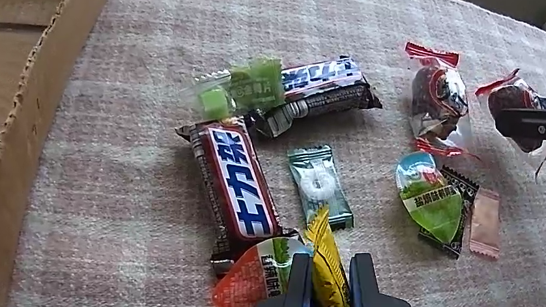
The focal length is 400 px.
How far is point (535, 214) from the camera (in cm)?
25.9
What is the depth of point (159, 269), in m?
0.158
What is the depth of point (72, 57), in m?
0.174
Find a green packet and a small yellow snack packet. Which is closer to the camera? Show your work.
Green packet: at (431, 198), depth: about 20.8 cm
Small yellow snack packet: at (330, 281), depth: about 10.6 cm
Compare the depths: 10.6 < 20.8
Answer: small yellow snack packet
